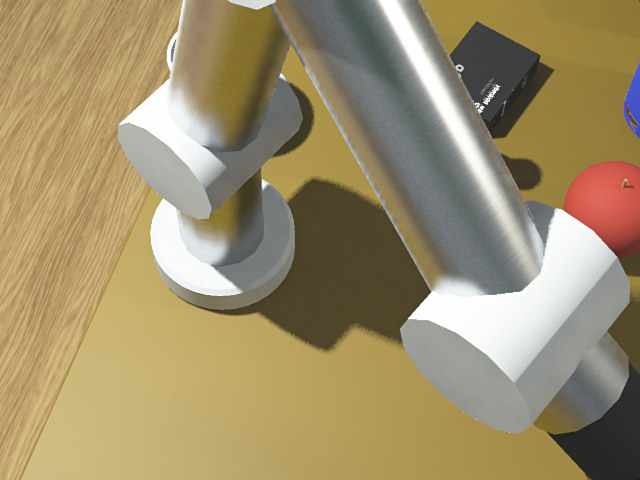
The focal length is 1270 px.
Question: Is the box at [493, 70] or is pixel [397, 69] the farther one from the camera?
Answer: I'd go with the box at [493, 70].

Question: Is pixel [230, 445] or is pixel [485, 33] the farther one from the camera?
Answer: I'd go with pixel [485, 33].

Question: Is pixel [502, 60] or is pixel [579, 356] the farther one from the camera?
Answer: I'd go with pixel [502, 60].

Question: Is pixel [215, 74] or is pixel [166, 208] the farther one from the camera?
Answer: I'd go with pixel [166, 208].

